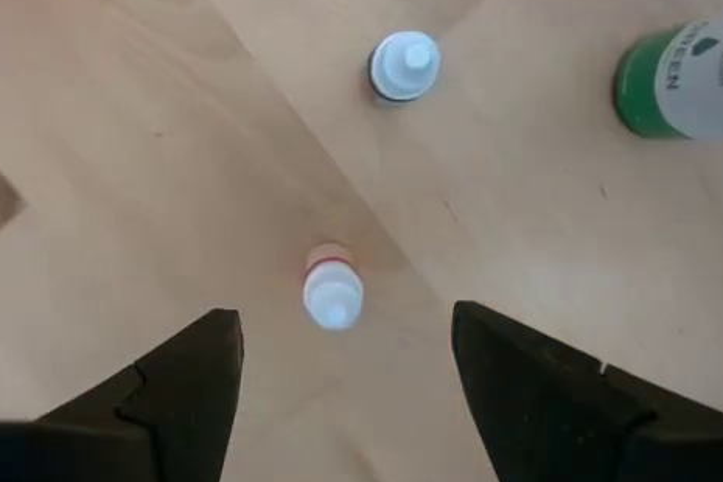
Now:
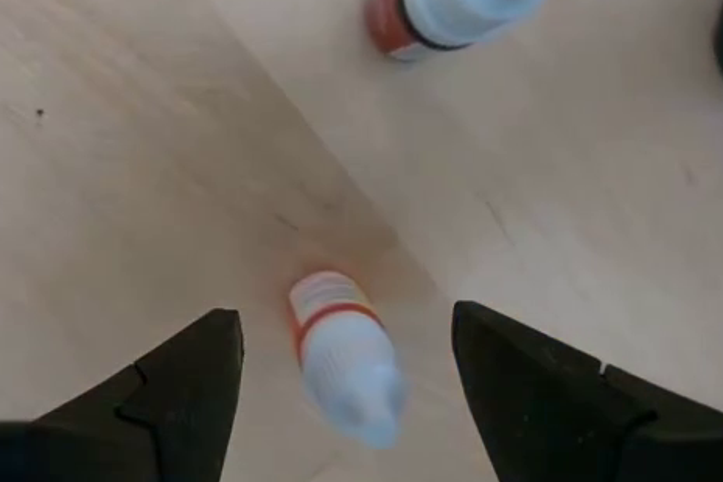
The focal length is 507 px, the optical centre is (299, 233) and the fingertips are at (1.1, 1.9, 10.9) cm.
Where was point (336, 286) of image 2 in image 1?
[334, 252]
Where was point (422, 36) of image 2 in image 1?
[383, 95]
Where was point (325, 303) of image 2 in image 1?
[324, 260]
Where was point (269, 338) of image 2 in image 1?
[290, 289]
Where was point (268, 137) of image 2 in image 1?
[298, 155]
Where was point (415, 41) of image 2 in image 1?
[380, 97]
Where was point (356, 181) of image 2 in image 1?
[354, 184]
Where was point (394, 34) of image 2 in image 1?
[371, 93]
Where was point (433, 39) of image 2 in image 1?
[391, 96]
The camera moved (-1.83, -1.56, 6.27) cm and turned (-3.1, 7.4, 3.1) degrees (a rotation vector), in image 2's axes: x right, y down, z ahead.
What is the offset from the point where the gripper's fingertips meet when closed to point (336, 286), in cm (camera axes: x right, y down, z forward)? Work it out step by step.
Same point in image 1: (334, 252)
Lens distortion: small
Corrected for the turn = (334, 252) rotated by (3.1, -7.4, -3.1) degrees = (269, 224)
Disparity in x = 269 - 336 = -67 px
Pixels from centre = 269 - 299 = -30 px
Depth = (focal length * move right - pixels from centre * move ahead) / disparity = (507 * (-1.83) - (-30) * 6.27) / (-67) = (-927.81 - (-188.1)) / (-67) = -739.71 / (-67) = 11.0 cm
Right of the camera = (x - centre x) * depth / focal length = (336 - 299) * 11.0 / 507 = 0.8 cm
Down from the camera = (y - centre y) * depth / focal length = (286 - 233) * 11.0 / 507 = 1.1 cm
Offset = (right, down, depth) - fingertips = (0.8, 1.1, 11.0) - (1.1, 1.9, 10.9) = (-0.3, -0.8, 0.1) cm
Between the fingers? yes
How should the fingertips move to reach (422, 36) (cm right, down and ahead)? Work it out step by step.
Same point in image 1: (383, 95)
Lens distortion: small
Corrected for the turn = (383, 95) rotated by (3.1, -7.4, -3.1) degrees = (309, 64)
Disparity in x = 309 - 422 = -113 px
Pixels from centre = 309 - 299 = 10 px
Depth = (focal length * move right - pixels from centre * move ahead) / disparity = (507 * (-1.83) - 10 * 6.27) / (-113) = (-927.81 - 62.7) / (-113) = -990.51 / (-113) = 8.8 cm
Right of the camera = (x - centre x) * depth / focal length = (422 - 299) * 8.8 / 507 = 2.1 cm
Down from the camera = (y - centre y) * depth / focal length = (36 - 233) * 8.8 / 507 = -3.4 cm
Offset = (right, down, depth) - fingertips = (2.1, -3.4, 8.8) - (1.1, 1.9, 10.9) = (1.0, -5.3, -2.1) cm
Between the fingers? no
